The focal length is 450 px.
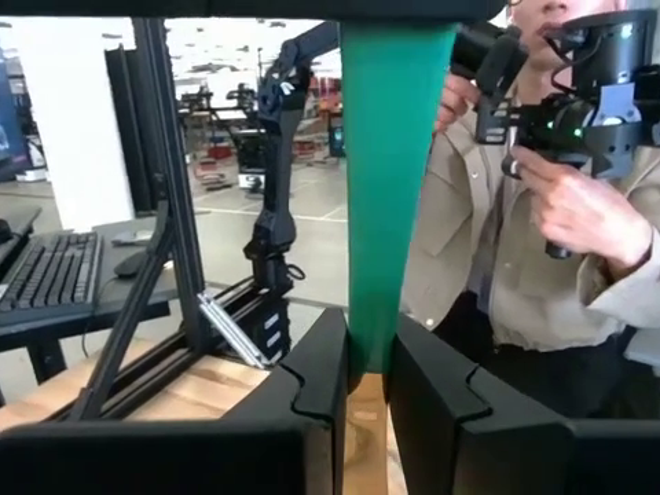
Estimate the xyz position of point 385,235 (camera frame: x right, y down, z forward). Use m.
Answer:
(0.010, -0.002, 0.081)

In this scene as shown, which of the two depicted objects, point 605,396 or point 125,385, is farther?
point 605,396

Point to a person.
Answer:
[569,261]

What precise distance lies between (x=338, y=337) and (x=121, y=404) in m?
0.595

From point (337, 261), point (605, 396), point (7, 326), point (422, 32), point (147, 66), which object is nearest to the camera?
point (422, 32)

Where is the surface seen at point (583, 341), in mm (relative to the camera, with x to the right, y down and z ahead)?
(460, 171, 804)

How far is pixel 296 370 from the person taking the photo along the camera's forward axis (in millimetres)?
73

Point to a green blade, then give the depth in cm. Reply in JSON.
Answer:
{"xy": [393, 179], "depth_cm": 7.4}

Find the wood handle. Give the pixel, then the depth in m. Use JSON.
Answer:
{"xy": [362, 410], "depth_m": 0.104}

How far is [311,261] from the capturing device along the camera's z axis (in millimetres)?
3325

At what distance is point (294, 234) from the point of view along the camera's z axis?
902 mm

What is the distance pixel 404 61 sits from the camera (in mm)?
64

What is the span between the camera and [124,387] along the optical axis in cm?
62.2

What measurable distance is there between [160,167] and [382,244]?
1.914 ft

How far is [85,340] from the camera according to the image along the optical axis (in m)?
0.745

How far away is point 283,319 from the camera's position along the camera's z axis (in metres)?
0.903

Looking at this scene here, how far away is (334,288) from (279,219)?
6.749 ft

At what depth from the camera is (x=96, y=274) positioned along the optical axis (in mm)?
849

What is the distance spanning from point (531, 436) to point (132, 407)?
646mm

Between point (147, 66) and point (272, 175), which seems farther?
point (272, 175)
